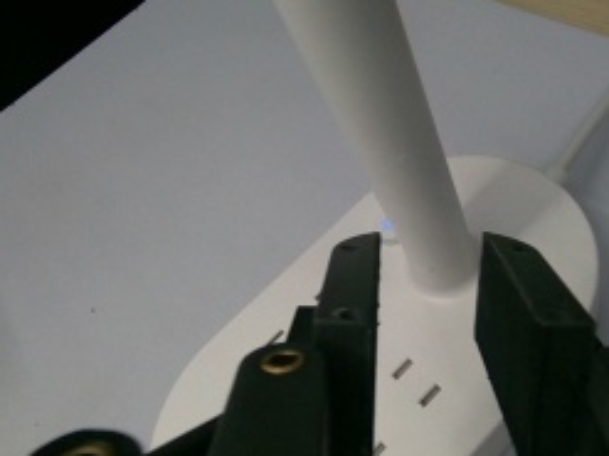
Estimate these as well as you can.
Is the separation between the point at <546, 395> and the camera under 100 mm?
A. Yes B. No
A
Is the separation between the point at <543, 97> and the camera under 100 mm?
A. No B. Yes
A
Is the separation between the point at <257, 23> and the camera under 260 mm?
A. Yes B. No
B
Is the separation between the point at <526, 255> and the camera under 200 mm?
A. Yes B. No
A
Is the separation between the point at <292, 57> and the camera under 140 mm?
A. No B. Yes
A
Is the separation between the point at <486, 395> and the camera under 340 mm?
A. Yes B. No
A
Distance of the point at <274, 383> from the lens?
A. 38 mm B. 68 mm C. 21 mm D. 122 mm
B
